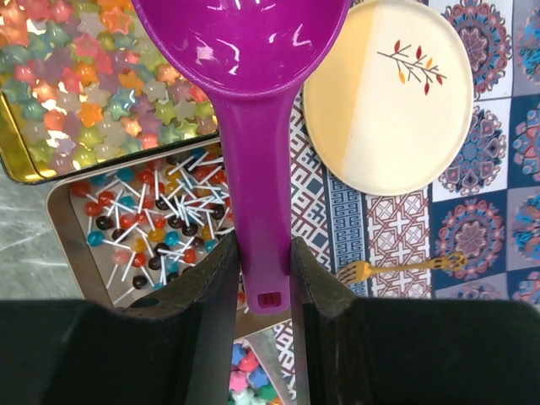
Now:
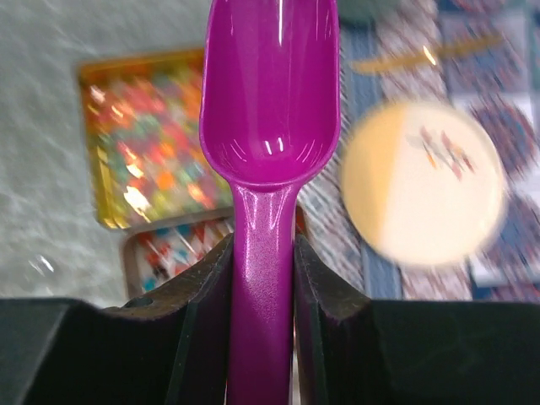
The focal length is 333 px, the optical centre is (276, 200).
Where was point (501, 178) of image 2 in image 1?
[469, 92]
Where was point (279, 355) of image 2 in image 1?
moved
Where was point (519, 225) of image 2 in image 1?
[480, 141]
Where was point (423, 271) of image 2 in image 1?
[388, 197]
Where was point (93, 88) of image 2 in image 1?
out of view
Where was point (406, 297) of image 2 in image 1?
[369, 221]
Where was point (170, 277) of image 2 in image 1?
[117, 227]
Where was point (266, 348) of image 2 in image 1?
moved
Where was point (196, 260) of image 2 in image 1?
[144, 206]
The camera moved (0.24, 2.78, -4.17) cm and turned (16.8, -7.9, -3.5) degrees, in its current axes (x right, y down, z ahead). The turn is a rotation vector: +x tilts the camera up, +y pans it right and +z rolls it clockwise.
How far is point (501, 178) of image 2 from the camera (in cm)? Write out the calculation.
In image 1: (469, 92)
Lens distortion: small
Without the rotation = (469, 92) rotated by (-16.8, 7.9, 3.5) degrees = (529, 202)
Shift in x = 529 - 501 = 28 px
Pixels from centre = 529 - 276 = 253 px
Depth = (focal length · move right - pixels from centre · move ahead) / shift = (333 · 0.24 - 253 · (-4.17)) / 28 = (79.92 - (-1055.01)) / 28 = 1134.93 / 28 = 40.5 cm
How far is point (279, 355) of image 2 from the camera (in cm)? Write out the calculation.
In image 1: it moved, so can't triangulate
Depth ≈ 11.5 cm
